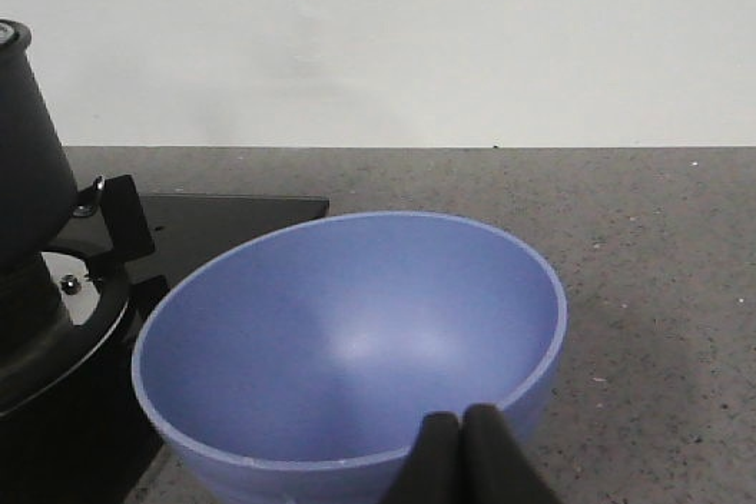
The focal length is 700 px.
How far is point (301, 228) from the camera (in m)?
0.306
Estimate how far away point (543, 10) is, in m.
0.504
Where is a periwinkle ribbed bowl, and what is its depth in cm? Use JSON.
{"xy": [291, 370], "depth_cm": 30.6}
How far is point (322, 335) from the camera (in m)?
0.318
